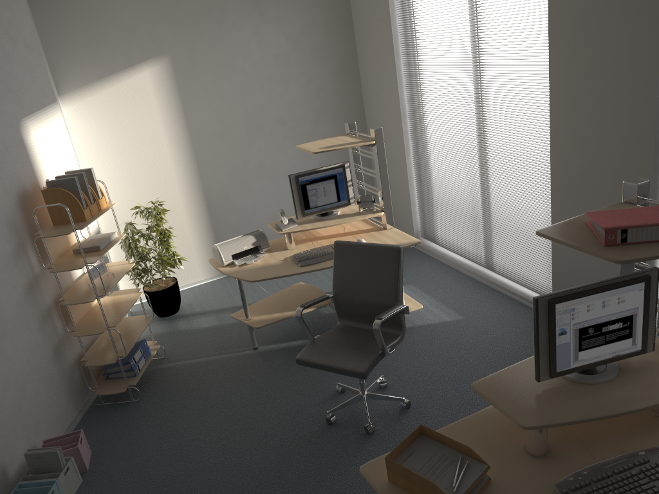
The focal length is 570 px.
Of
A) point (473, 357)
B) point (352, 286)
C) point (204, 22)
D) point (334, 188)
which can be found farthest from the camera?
point (204, 22)

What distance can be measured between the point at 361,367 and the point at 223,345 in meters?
1.92

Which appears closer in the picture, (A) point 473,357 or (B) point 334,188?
(A) point 473,357

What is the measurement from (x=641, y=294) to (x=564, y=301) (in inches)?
13.1

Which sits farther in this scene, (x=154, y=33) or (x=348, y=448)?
(x=154, y=33)

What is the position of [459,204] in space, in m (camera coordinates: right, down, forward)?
(1.20, -0.40, 5.27)

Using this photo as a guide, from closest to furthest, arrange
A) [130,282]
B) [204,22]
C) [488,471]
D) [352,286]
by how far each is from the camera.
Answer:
[488,471]
[352,286]
[204,22]
[130,282]

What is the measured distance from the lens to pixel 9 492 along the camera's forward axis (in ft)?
11.1

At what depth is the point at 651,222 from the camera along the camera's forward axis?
6.70ft

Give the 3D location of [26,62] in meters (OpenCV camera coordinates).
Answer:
(-2.17, -1.32, 4.09)

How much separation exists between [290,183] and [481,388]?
2.62m

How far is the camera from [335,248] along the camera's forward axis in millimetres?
3734

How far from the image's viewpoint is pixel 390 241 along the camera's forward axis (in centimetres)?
444

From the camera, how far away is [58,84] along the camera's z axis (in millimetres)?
5096

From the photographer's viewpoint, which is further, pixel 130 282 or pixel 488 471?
pixel 130 282

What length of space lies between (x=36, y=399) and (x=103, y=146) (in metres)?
2.56

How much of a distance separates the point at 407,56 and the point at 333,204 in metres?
1.83

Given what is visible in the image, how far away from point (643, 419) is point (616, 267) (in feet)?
5.42

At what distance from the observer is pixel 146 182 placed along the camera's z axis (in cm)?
564

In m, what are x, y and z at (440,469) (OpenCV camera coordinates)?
(0.41, 0.82, 2.09)

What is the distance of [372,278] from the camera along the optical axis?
11.8 ft

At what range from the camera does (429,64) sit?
509cm

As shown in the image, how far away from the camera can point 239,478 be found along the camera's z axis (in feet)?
11.0
